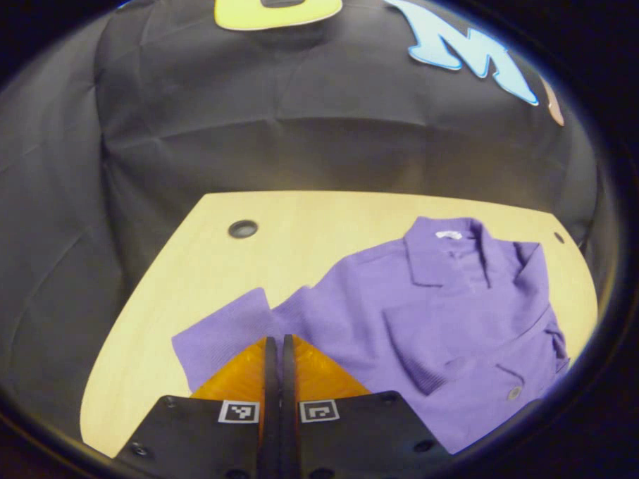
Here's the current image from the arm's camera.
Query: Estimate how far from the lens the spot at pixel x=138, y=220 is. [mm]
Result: About 659 mm
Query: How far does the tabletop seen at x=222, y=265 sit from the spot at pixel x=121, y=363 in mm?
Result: About 235 mm
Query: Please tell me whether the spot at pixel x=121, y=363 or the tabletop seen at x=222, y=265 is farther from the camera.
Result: The tabletop seen at x=222, y=265
